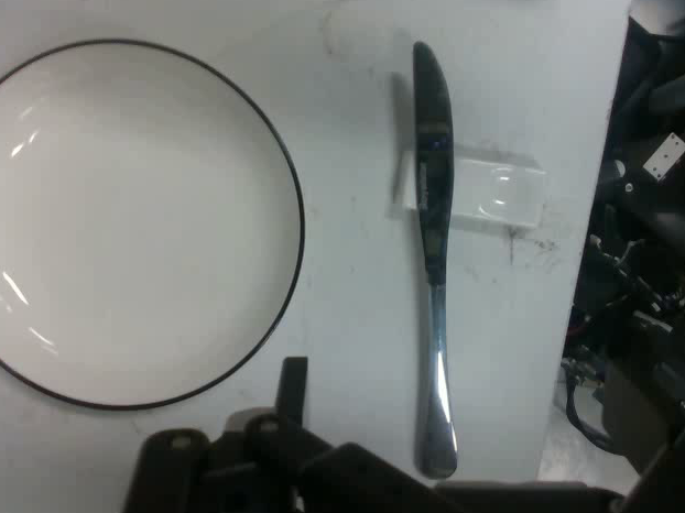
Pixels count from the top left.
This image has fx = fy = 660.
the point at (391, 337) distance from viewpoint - 0.367 metres
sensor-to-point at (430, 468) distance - 0.367 metres
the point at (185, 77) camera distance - 0.351 metres
